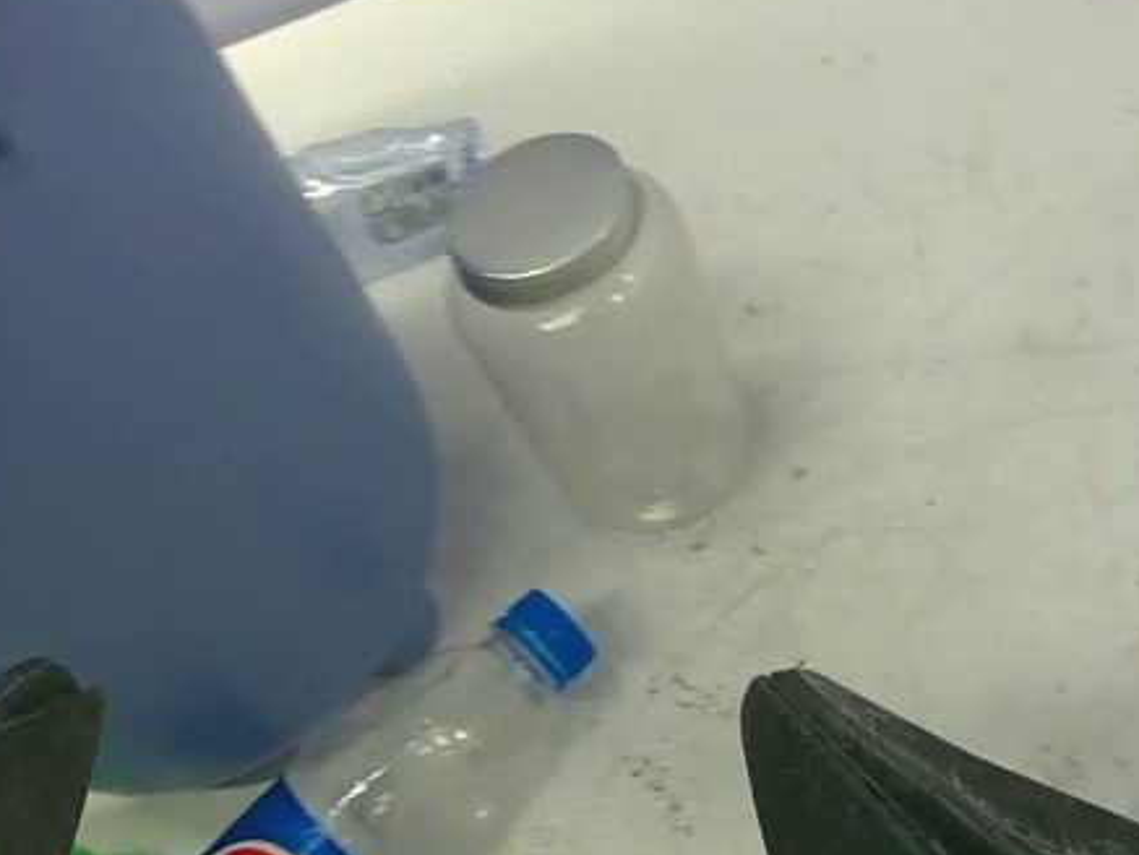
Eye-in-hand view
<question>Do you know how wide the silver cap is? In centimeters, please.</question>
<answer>Around 5.2cm, I'd say.</answer>
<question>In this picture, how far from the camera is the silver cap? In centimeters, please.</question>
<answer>It's about 30.1cm away.</answer>
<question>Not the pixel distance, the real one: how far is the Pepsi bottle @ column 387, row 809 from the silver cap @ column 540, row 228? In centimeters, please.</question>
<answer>I get 17.1cm.</answer>
